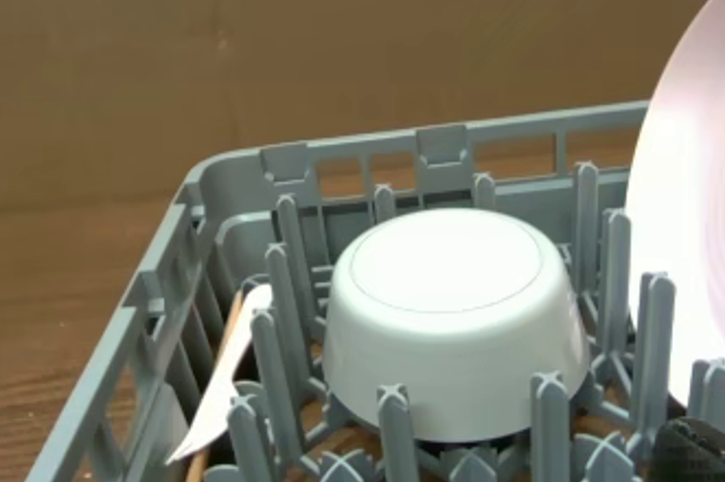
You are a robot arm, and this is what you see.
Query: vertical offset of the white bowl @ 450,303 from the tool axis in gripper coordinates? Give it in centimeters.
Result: 8.1 centimeters down.
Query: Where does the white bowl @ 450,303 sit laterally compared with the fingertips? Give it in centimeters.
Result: 5.1 centimeters to the right.
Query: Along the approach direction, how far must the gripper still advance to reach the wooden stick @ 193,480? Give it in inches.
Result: Approx. 6.0 inches.
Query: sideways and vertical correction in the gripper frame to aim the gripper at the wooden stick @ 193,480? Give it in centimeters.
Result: 5.3 centimeters to the left and 16.5 centimeters down.
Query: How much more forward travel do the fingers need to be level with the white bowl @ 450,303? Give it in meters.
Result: Approx. 0.161 meters.
